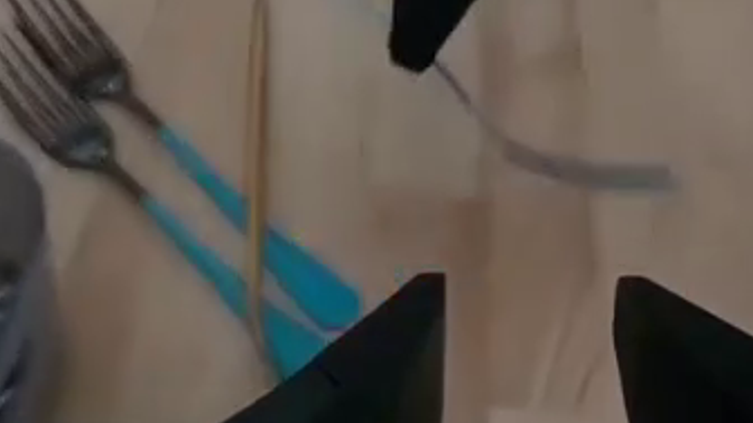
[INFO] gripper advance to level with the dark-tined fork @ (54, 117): 0.143 meters
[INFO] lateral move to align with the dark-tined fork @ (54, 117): left 0.154 meters
